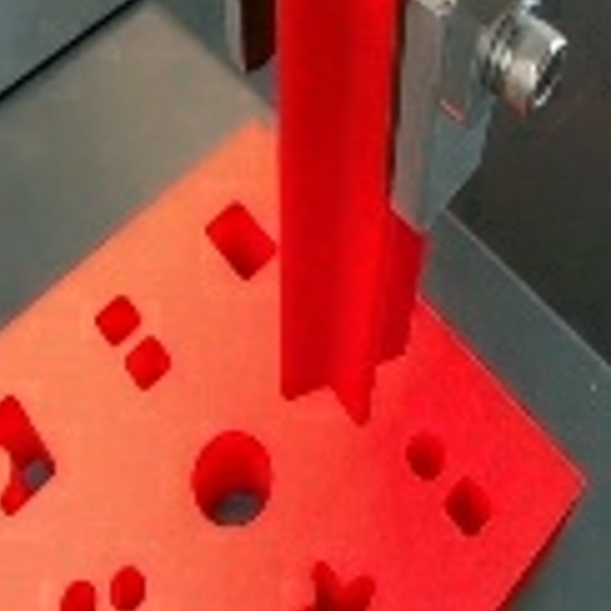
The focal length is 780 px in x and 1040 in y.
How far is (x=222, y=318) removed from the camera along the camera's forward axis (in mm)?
389

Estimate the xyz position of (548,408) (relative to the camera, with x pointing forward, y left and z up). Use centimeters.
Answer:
(42.7, -13.3, -4.2)

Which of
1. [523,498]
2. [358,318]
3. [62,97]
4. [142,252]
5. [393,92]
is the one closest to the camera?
[393,92]

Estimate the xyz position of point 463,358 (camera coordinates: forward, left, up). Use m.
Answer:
(0.382, -0.077, -0.019)

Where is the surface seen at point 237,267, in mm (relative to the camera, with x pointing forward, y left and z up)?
(437, 38, 16)

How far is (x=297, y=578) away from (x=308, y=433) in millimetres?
51

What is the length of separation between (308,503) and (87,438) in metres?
0.104

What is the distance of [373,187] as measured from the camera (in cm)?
13.9

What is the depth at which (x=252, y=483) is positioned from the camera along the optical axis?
38.4cm

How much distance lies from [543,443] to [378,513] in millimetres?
82

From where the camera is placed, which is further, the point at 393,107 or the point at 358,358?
the point at 358,358

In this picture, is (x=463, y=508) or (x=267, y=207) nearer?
(x=463, y=508)

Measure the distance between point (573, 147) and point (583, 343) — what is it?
0.302 feet

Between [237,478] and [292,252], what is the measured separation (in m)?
0.240

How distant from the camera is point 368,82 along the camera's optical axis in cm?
12.7

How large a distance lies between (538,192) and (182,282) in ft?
0.646

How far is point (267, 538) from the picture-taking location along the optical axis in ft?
1.120

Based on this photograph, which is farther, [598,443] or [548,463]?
[598,443]

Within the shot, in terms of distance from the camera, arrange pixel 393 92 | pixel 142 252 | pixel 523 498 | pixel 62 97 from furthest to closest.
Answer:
pixel 62 97
pixel 142 252
pixel 523 498
pixel 393 92

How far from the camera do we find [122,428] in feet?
1.190

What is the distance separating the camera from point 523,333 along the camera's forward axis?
0.448m

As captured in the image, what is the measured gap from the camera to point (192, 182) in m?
0.427

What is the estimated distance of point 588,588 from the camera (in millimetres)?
385
